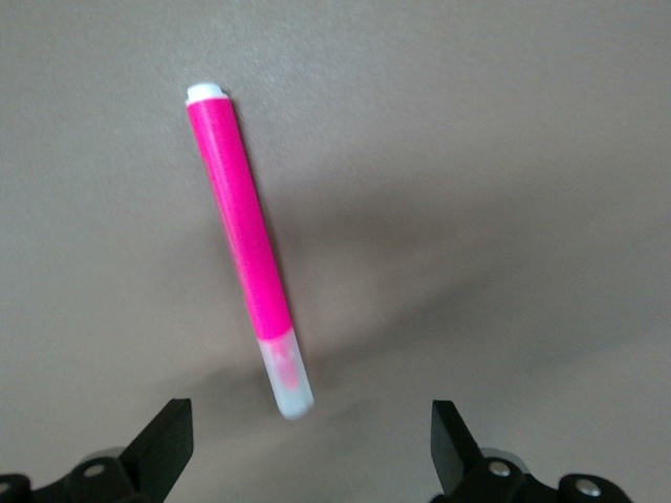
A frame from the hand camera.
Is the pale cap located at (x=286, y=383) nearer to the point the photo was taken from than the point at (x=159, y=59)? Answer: No
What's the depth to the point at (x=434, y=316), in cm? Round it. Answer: 17 cm
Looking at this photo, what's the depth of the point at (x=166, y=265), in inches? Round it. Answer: 6 in
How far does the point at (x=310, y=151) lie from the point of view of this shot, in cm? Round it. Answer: 15 cm
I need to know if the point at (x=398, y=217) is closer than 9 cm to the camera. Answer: No
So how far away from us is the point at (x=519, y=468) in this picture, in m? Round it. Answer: 0.10 m
